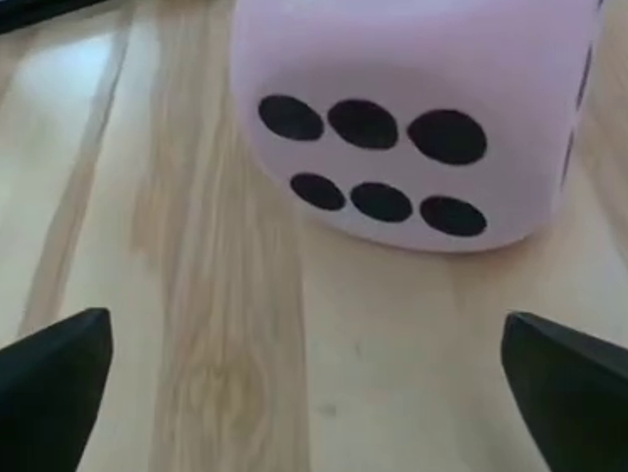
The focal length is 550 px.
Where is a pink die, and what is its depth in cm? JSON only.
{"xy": [413, 36], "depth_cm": 10.4}
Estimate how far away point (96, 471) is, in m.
0.16
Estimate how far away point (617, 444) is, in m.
0.08
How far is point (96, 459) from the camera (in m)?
0.16
